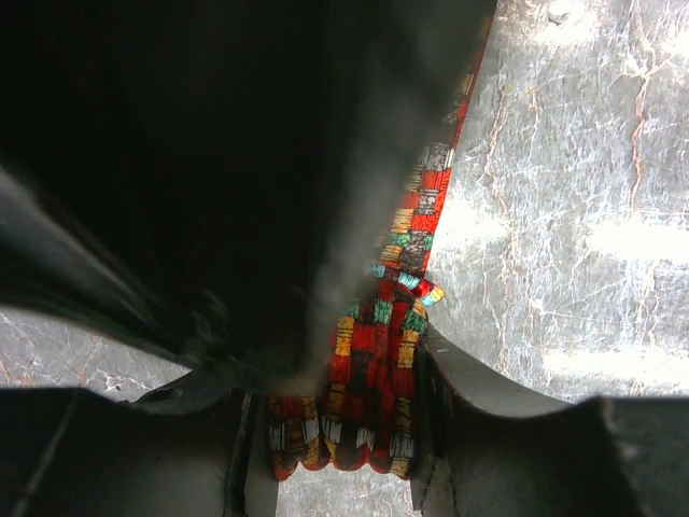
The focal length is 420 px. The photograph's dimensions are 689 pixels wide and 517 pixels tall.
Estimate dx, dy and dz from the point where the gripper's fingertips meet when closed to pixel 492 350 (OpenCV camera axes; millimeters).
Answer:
(59, 18, 21)

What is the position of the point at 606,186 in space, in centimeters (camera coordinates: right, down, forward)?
(8.9, -2.5, 14.5)

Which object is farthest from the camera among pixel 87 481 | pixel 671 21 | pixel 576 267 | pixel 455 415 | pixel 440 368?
pixel 576 267

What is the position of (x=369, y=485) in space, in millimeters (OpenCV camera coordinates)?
(9, 105, 196)

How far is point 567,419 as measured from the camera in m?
0.04

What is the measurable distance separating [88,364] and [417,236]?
12.9cm

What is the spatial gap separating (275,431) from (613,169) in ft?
0.45

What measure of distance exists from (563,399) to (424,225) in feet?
0.36

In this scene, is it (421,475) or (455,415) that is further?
(421,475)

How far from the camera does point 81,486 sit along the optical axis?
0.113 feet

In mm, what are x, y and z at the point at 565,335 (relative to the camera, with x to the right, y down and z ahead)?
(87, 30, 170)

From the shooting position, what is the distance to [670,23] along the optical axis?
0.412ft

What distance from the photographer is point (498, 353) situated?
171mm

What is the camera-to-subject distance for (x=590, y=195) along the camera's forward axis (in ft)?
0.48

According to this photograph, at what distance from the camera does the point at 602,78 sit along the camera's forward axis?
130mm

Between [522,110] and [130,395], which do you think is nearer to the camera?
[522,110]

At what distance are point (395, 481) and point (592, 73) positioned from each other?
182 millimetres

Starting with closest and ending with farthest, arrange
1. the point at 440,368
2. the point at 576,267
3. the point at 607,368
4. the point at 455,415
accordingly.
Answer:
the point at 455,415 → the point at 440,368 → the point at 576,267 → the point at 607,368

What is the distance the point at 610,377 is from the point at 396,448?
5.30 inches

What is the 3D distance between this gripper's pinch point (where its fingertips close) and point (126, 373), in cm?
8.7

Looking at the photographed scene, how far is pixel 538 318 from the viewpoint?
0.17 m

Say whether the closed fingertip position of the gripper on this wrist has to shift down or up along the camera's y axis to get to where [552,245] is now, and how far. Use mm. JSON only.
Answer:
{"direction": "up", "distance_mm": 24}

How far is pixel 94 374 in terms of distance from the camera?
0.514ft

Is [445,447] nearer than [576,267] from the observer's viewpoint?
Yes

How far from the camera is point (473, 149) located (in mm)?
136

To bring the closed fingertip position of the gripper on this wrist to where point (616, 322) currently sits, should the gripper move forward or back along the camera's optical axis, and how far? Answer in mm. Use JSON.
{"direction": "forward", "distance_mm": 21}

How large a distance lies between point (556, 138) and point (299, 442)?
0.12 meters
